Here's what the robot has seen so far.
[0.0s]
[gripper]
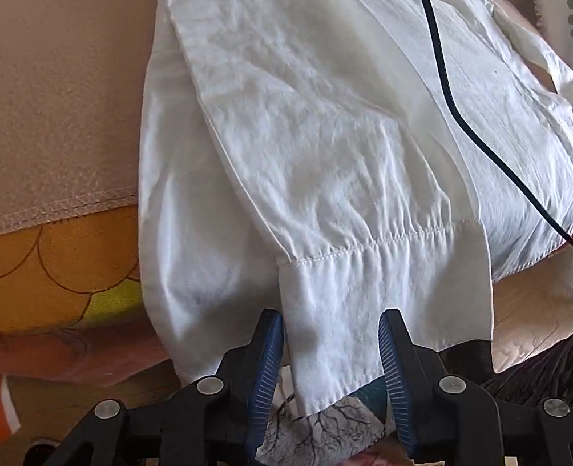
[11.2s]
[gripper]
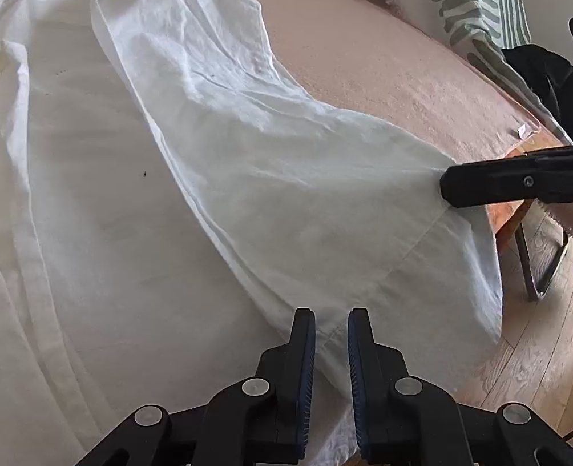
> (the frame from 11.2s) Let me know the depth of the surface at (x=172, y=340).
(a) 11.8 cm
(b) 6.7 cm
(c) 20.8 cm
(a) 11.8 cm
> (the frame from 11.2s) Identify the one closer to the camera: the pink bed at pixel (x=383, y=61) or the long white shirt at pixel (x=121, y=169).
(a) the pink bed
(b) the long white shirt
(b) the long white shirt
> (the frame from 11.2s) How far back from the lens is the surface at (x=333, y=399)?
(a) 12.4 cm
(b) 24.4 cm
(a) 12.4 cm
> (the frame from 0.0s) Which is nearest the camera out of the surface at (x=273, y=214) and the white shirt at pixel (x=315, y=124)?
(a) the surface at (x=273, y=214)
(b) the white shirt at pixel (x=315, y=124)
(a) the surface at (x=273, y=214)
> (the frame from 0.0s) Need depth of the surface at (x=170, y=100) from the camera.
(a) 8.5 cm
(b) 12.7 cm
(b) 12.7 cm
